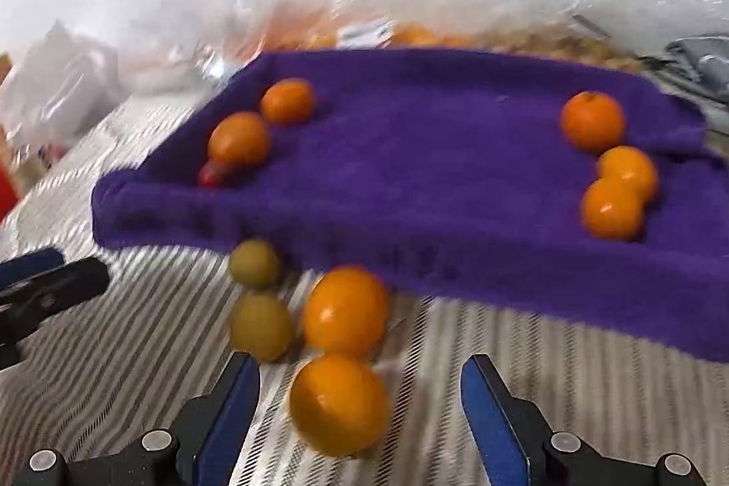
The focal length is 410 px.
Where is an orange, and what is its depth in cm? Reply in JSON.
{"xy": [338, 402], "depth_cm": 11.7}
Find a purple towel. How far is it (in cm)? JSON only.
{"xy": [434, 169], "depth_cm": 23.1}
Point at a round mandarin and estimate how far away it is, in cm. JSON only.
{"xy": [628, 165], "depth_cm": 17.5}
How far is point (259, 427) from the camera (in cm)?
14.2
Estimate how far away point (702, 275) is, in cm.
11.7
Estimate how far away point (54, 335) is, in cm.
18.5
